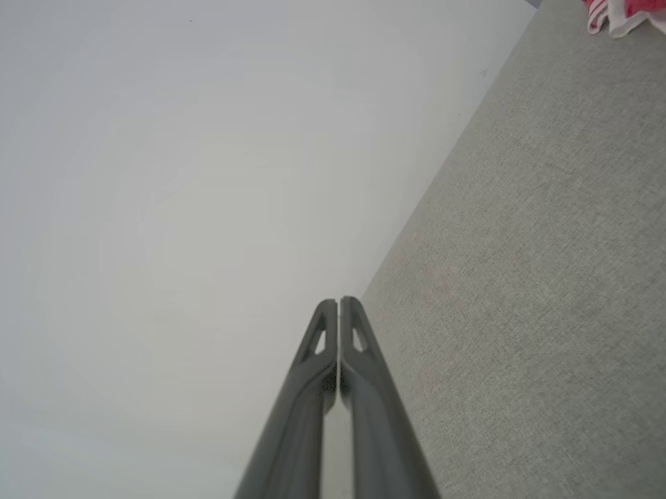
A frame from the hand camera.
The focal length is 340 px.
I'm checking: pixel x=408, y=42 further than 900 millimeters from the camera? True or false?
False.
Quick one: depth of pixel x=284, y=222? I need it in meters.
About 0.615 meters.
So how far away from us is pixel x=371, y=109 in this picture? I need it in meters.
0.530 meters from the camera.
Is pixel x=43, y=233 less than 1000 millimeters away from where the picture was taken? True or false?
True.
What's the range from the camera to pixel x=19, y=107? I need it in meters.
Maybe 0.494 meters.
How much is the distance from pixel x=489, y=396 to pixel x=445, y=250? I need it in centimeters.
Approximately 13.4 centimeters.
